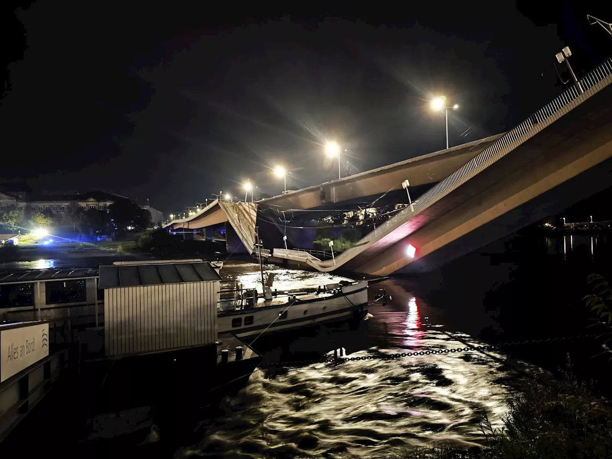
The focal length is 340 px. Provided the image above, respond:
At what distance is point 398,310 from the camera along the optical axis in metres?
24.2

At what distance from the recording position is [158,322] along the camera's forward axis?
12.2 metres

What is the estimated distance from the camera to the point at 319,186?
48219mm

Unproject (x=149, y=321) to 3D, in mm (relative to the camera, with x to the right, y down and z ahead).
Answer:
(-5582, 3291, 12117)

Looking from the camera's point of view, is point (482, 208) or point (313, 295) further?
point (482, 208)

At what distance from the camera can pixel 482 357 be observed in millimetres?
15156

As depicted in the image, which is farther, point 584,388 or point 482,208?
point 482,208

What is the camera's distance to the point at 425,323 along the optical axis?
20.9m

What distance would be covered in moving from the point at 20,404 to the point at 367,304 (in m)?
18.2

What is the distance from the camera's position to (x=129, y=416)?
1066cm

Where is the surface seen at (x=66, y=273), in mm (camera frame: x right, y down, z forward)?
(-9930, 1815, 14062)

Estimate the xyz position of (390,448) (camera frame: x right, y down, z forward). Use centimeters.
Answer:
(221, 572, 884)

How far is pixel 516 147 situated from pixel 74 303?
27706 mm

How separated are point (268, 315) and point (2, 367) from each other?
11.1 meters

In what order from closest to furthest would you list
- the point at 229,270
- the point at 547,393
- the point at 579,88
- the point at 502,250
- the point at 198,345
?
the point at 547,393 → the point at 198,345 → the point at 579,88 → the point at 229,270 → the point at 502,250

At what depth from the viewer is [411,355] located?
51.1 feet

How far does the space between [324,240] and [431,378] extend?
1555 inches

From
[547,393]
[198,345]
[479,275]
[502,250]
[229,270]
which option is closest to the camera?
[547,393]

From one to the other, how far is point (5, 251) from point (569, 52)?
91463 millimetres

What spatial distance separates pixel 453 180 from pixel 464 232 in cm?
632

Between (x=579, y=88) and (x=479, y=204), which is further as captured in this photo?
(x=479, y=204)

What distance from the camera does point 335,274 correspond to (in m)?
40.2

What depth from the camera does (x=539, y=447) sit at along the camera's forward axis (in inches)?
234
